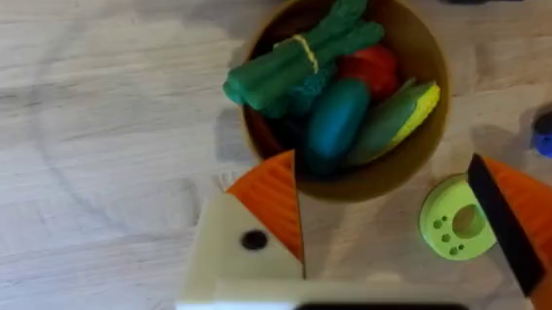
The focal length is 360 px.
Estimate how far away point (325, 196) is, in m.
0.242
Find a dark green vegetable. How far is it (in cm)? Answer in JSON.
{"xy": [335, 122], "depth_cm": 23.2}
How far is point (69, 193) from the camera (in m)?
0.297
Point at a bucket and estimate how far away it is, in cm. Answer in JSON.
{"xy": [424, 127], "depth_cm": 25.1}
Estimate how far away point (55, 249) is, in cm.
30.6
